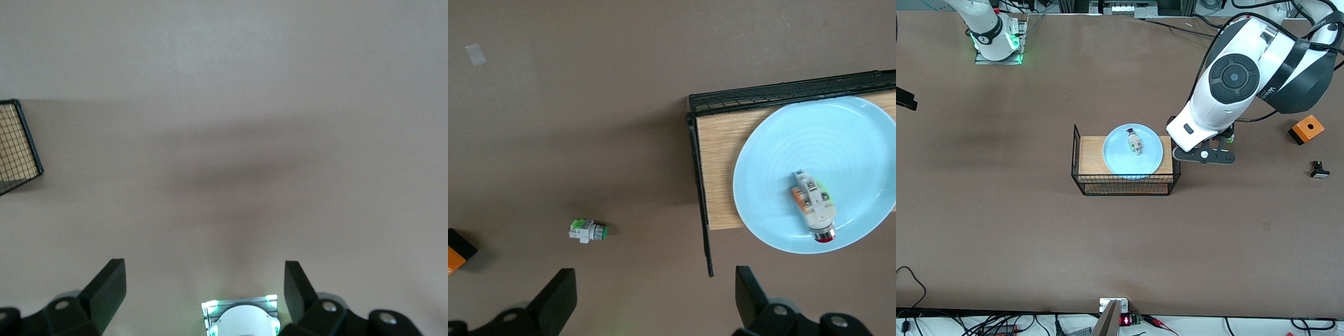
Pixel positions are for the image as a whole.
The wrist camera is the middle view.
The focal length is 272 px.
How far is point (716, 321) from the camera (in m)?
0.600
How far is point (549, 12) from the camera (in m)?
0.413
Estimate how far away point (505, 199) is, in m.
0.522
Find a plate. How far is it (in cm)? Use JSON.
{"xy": [777, 189], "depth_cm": 32.3}
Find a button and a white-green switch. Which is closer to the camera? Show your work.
Button: at (812, 206), depth ≈ 29.9 cm
White-green switch: at (588, 232), depth ≈ 50.1 cm
Comparison: 29.9 < 50.1
Closer to the camera: button
